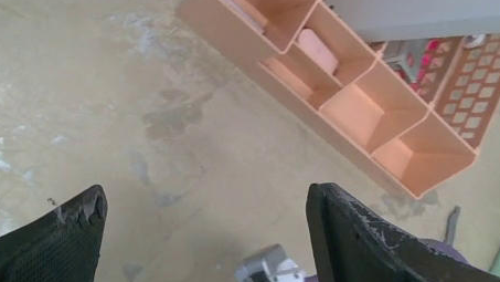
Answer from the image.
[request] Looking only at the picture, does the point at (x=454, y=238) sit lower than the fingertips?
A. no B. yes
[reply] B. yes
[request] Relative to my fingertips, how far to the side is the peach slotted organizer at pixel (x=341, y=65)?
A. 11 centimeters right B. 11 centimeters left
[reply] A. 11 centimeters right
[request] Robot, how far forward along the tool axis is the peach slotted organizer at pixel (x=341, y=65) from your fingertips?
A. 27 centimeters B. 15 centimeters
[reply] A. 27 centimeters
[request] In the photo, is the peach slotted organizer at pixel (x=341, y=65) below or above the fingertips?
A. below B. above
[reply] B. above
